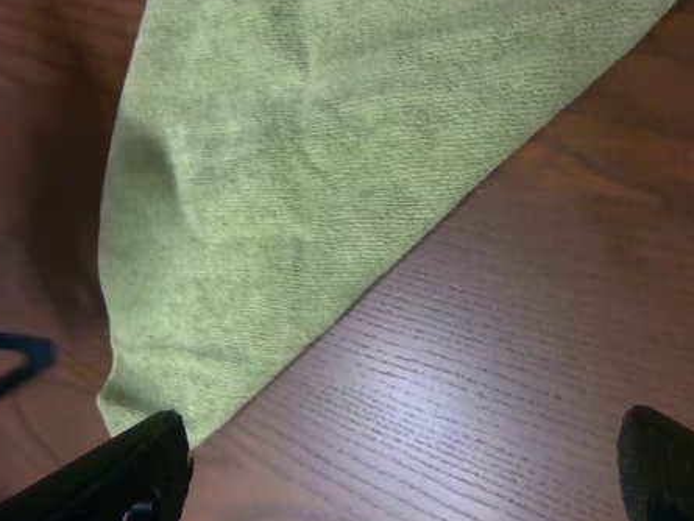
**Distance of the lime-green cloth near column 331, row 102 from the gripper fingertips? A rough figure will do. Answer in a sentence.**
The fingertips are 177 millimeters from the lime-green cloth.

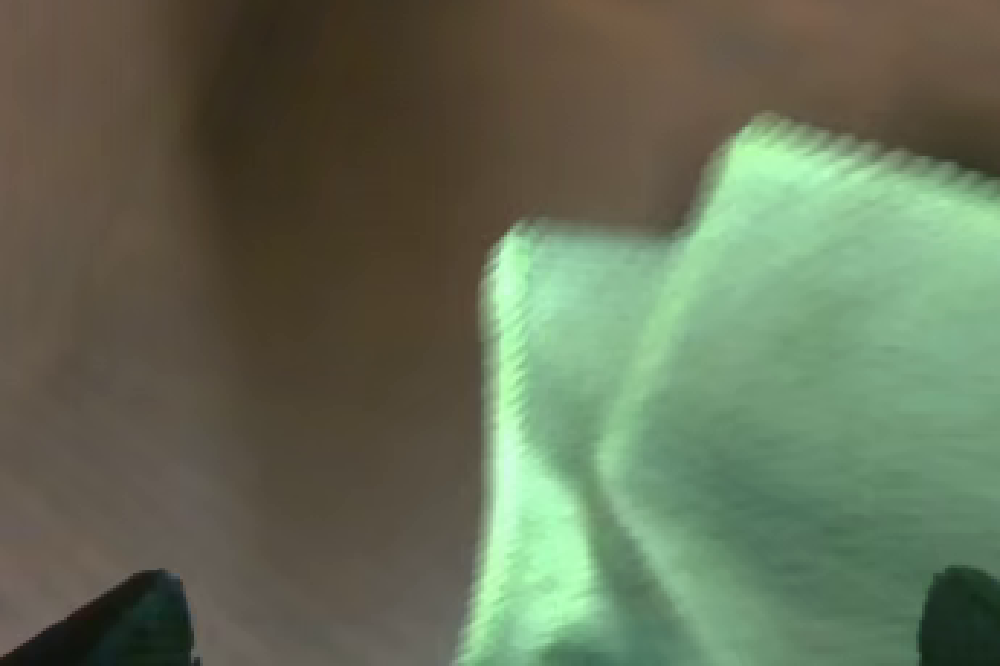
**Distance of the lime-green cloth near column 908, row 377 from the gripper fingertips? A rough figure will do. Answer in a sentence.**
The fingertips are 106 millimeters from the lime-green cloth.

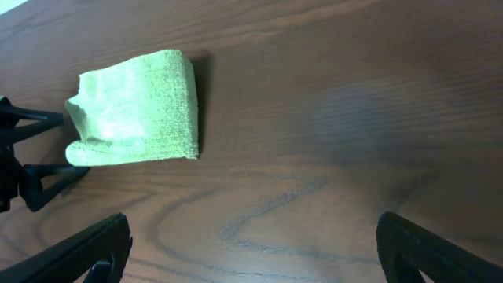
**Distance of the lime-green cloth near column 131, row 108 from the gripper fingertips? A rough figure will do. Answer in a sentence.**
The fingertips are 245 millimeters from the lime-green cloth.

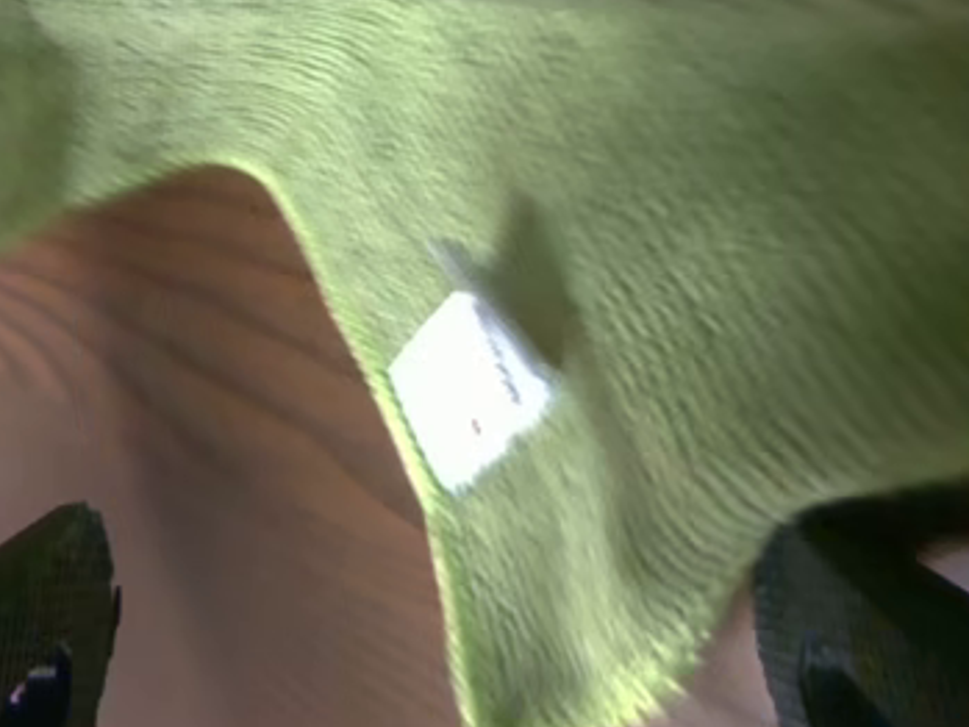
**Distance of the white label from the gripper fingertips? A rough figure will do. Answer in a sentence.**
The fingertips are 37 millimeters from the white label.

